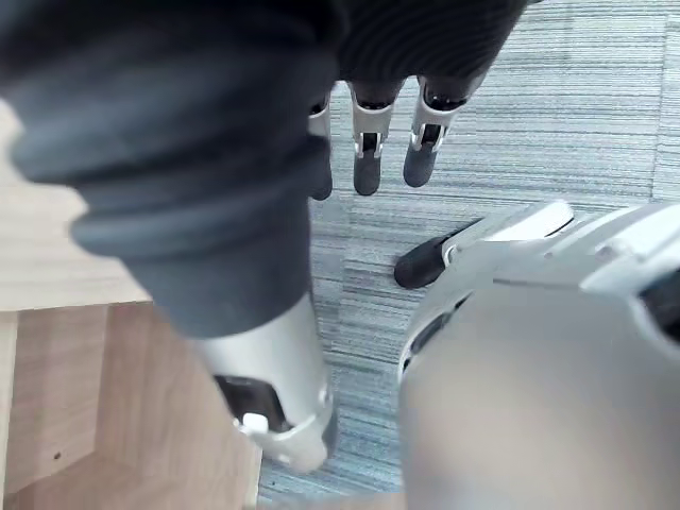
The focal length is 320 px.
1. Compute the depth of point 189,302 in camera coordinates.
4.7 centimeters
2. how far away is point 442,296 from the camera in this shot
18.6 centimeters
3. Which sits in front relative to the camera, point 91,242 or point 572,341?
point 91,242
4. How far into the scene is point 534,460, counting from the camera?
9.0 centimeters
